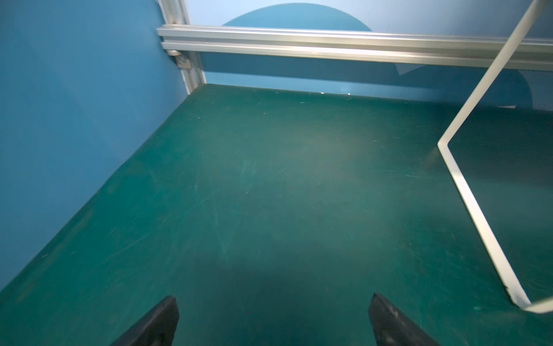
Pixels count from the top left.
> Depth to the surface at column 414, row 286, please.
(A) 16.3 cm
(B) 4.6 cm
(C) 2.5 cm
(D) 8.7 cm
A
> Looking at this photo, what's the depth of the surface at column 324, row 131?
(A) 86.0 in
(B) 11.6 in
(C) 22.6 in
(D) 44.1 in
B
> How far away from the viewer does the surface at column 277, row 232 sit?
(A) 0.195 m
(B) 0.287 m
A
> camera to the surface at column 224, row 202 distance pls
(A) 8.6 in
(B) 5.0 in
A
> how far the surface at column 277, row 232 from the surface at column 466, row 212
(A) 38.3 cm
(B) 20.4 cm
B
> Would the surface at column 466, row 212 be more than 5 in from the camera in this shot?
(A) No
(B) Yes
B
